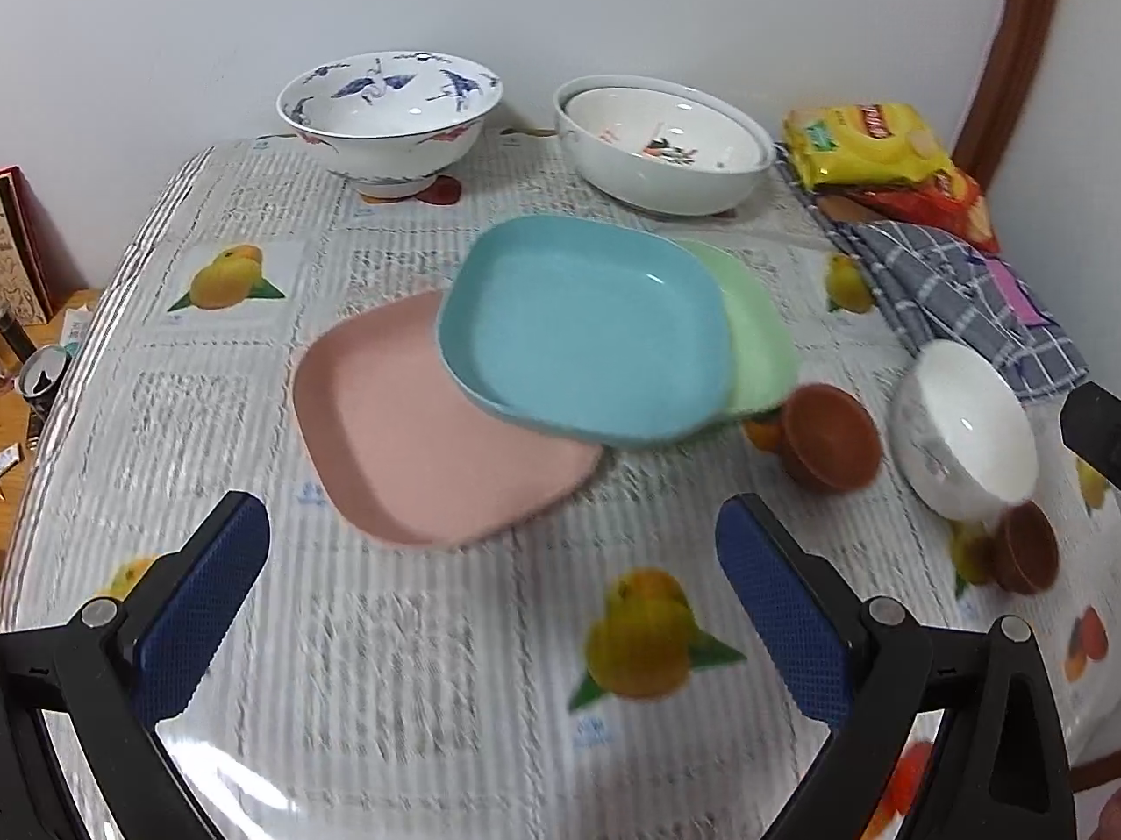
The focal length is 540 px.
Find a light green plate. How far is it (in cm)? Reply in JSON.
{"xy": [763, 349], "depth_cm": 31.3}
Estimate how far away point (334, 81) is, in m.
0.431
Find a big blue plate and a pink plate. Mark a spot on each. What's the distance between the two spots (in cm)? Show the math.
Big blue plate: pixel (582, 330), depth ≈ 28.7 cm
Pink plate: pixel (412, 464), depth ≈ 26.7 cm
Difference across the image ≈ 11.2 cm
Depth difference = 28.7 - 26.7 = 2.0 cm
Total distance = sqrt(difference across the image^2 + depth difference^2) = sqrt(11.2^2 + 2.0^2) = 11.4 cm
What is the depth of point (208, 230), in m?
0.389
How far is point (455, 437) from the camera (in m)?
0.277
